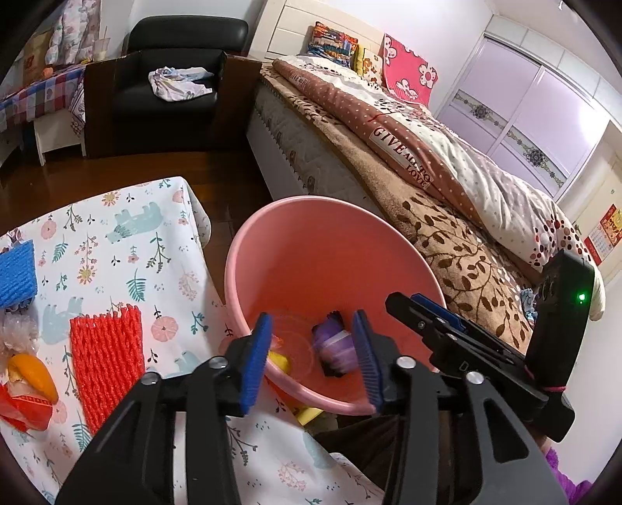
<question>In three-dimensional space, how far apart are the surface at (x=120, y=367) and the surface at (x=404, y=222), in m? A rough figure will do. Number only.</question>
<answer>0.43</answer>
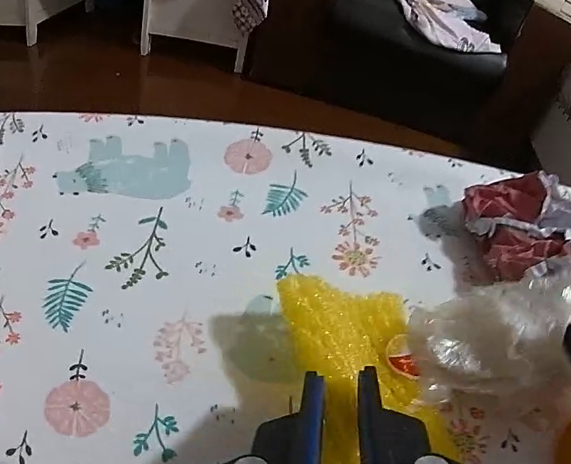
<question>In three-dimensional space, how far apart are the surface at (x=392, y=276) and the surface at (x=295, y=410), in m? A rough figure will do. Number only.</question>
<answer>0.08</answer>
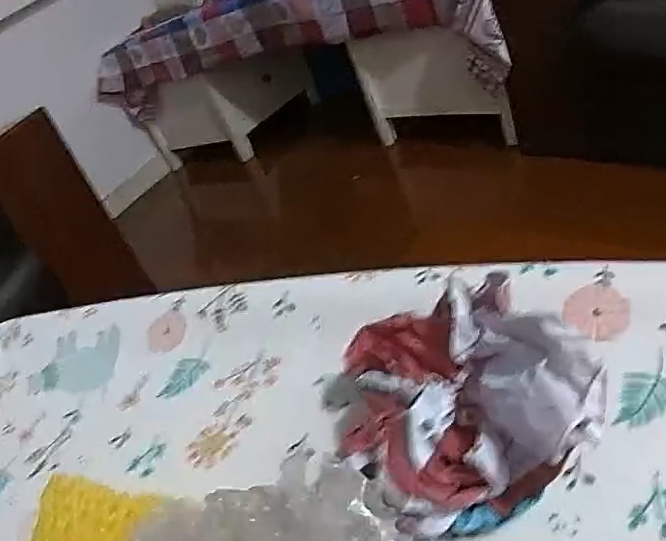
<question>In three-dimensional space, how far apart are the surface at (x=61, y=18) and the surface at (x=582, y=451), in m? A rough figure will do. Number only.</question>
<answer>2.03</answer>
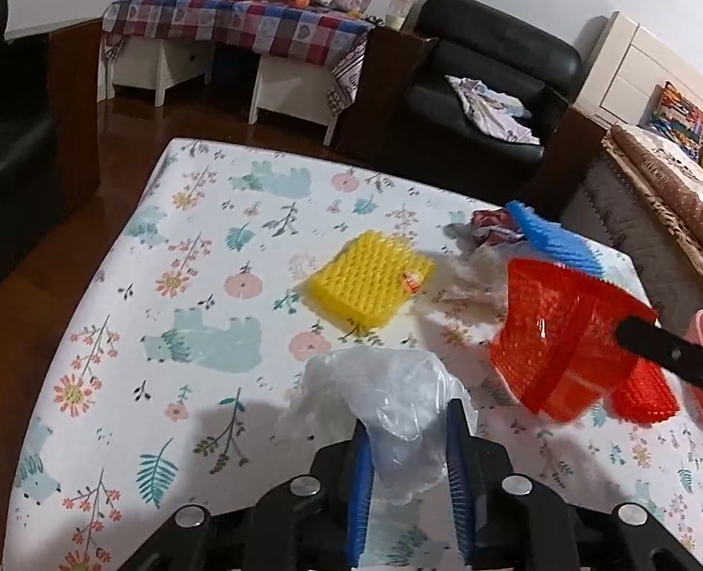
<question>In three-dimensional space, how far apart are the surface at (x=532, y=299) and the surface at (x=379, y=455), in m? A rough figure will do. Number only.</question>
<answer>0.14</answer>
